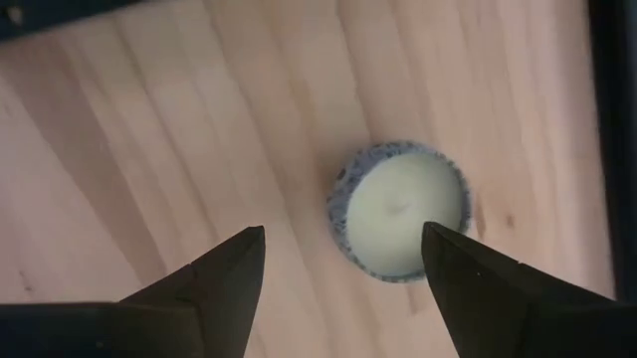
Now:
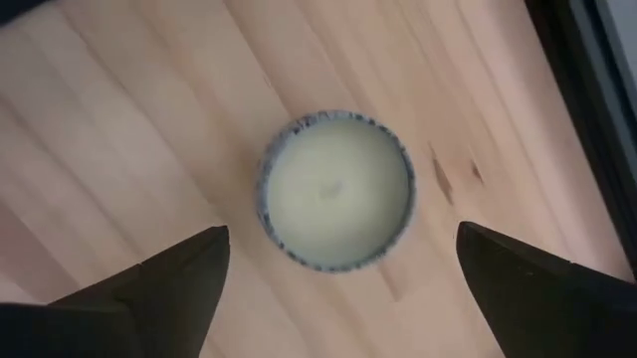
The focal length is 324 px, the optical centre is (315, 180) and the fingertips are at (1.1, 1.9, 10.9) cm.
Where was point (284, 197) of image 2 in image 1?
[362, 207]
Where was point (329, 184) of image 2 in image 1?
[399, 205]
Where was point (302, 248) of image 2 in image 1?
[363, 254]
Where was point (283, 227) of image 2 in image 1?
[353, 233]
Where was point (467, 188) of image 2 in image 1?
[498, 230]
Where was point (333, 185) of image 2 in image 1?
[402, 207]
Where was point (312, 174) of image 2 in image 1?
[388, 194]
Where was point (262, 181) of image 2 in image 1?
[347, 190]
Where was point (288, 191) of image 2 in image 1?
[365, 203]
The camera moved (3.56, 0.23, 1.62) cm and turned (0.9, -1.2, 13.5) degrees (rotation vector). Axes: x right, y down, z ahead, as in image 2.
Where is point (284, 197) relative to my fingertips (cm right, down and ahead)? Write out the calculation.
Same point in image 1: (362, 207)
Lens distortion: small
Without the rotation = (362, 207) rotated by (-0.9, 1.2, -13.5) degrees = (375, 200)
Parallax in x = 375 - 284 = 91 px
Pixels from centre = 375 - 315 = 60 px
Depth = (focal length * move right - pixels from centre * move ahead) / parallax = (324 * 3.56 - 60 * 1.62) / 91 = (1153.44 - 97.2) / 91 = 1056.24 / 91 = 11.6 cm
Right of the camera = (x - centre x) * depth / focal length = (284 - 315) * 11.6 / 324 = -1.1 cm
Down from the camera = (y - centre y) * depth / focal length = (197 - 180) * 11.6 / 324 = 0.6 cm
Offset = (right, down, depth) - fingertips = (-1.1, 0.6, 11.6) - (1.1, 1.9, 10.9) = (-2.2, -1.3, 0.7) cm
Would closing now pinch that exact spot? maybe
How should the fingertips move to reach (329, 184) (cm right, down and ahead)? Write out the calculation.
Same point in image 1: (399, 205)
Lens distortion: small
Without the rotation = (399, 205) rotated by (-0.9, 1.2, -13.5) degrees = (410, 189)
Parallax in x = 410 - 329 = 81 px
Pixels from centre = 410 - 315 = 95 px
Depth = (focal length * move right - pixels from centre * move ahead) / parallax = (324 * 3.56 - 95 * 1.62) / 81 = (1153.44 - 153.9) / 81 = 999.54 / 81 = 12.3 cm
Right of the camera = (x - centre x) * depth / focal length = (329 - 315) * 12.3 / 324 = 0.5 cm
Down from the camera = (y - centre y) * depth / focal length = (184 - 180) * 12.3 / 324 = 0.2 cm
Offset = (right, down, depth) - fingertips = (0.5, 0.2, 12.3) - (1.1, 1.9, 10.9) = (-0.6, -1.7, 1.4) cm
Would closing now pinch that exact spot? no
